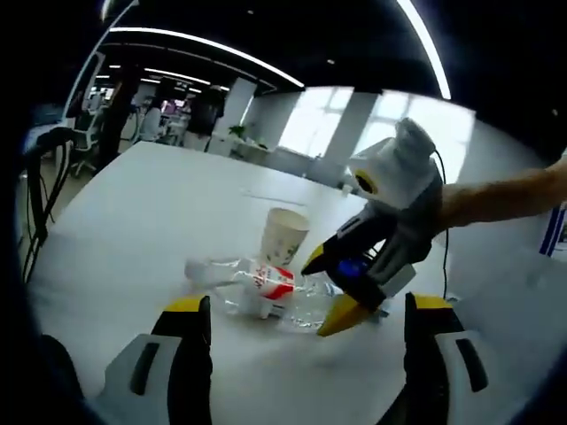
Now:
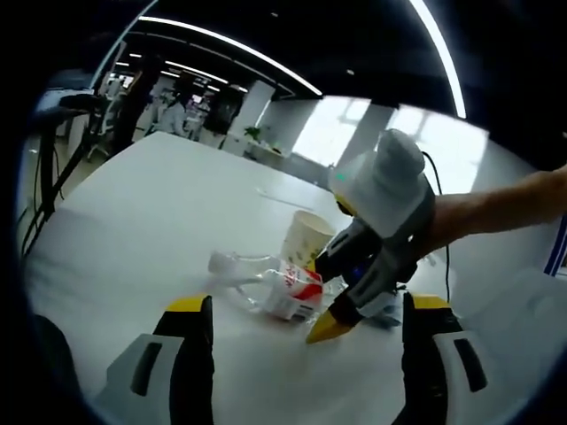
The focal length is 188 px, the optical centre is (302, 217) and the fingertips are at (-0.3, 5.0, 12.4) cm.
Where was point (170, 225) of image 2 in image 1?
[153, 235]
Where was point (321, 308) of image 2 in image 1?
[294, 305]
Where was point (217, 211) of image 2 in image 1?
[199, 216]
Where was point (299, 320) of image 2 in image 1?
[275, 318]
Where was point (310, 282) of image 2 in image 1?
[281, 281]
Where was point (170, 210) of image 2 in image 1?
[154, 220]
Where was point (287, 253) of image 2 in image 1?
[265, 251]
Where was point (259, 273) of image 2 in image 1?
[231, 275]
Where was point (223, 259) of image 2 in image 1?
[196, 265]
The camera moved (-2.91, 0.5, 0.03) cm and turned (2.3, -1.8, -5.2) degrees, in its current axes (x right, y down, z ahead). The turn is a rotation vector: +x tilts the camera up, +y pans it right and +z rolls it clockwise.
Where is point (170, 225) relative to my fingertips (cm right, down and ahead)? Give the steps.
Match in image 1: (153, 235)
Lens distortion: too large to triangulate
Depth ≈ 21.8 cm
Right of the camera ≈ -18.6 cm
Down from the camera ≈ 1.1 cm
Offset = (right, down, depth) − fingertips = (-18.6, 1.1, 21.8) − (-0.3, 5.0, 12.4) = (-18.3, -3.9, 9.4) cm
Would closing now pinch that exact spot? no
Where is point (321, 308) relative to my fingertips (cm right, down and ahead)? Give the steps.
Match in image 1: (294, 305)
Lens distortion: too large to triangulate
Depth ≈ 17.2 cm
Right of the camera ≈ 1.9 cm
Down from the camera ≈ 9.1 cm
Offset = (right, down, depth) − fingertips = (1.9, 9.1, 17.2) − (-0.3, 5.0, 12.4) = (2.2, 4.1, 4.8) cm
Would closing now pinch that exact spot? no
